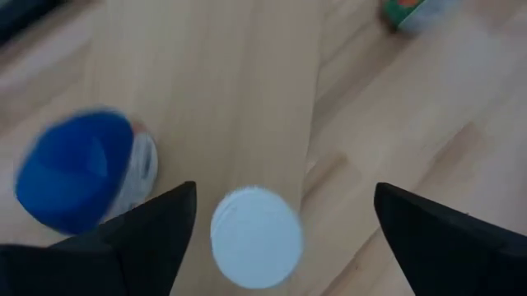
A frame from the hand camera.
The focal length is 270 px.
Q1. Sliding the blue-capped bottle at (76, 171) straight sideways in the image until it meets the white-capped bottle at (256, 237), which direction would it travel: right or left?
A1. right

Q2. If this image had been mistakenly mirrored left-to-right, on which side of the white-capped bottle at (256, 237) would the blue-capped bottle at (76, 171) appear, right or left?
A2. right

